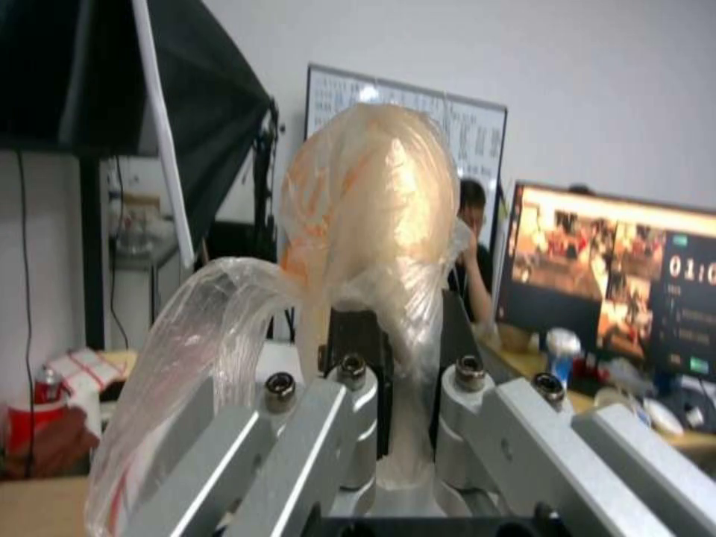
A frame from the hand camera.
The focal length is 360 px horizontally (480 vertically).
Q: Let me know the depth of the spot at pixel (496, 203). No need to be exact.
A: about 111 inches
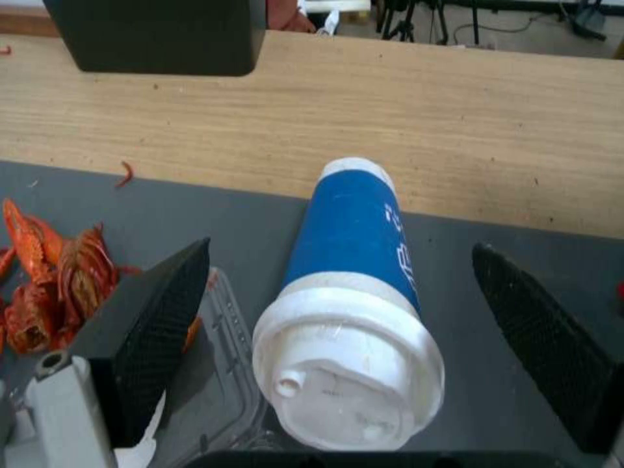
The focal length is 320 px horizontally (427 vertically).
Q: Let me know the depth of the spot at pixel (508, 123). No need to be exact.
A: about 14 inches
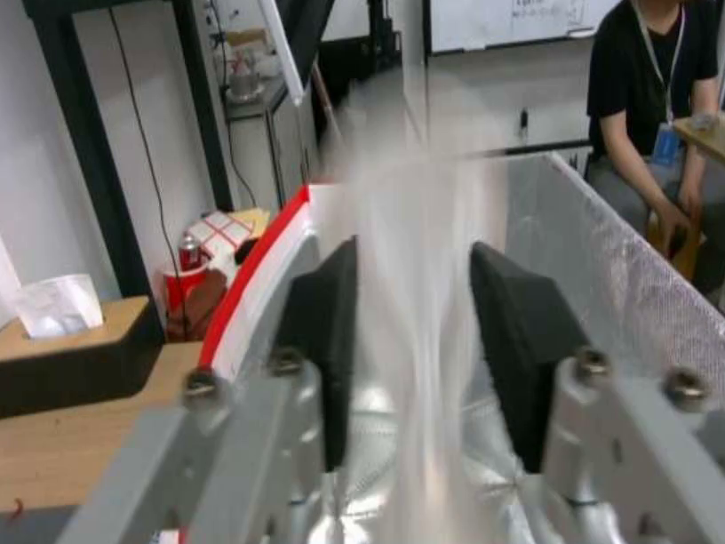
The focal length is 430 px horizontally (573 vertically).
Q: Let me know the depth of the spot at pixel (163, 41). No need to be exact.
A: about 44 inches
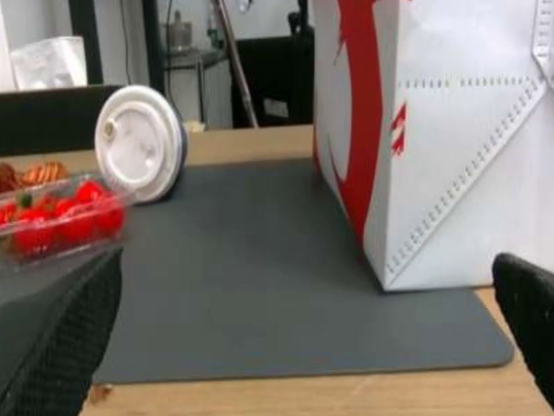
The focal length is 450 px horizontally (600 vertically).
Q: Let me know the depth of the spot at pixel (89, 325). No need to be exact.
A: about 4 inches
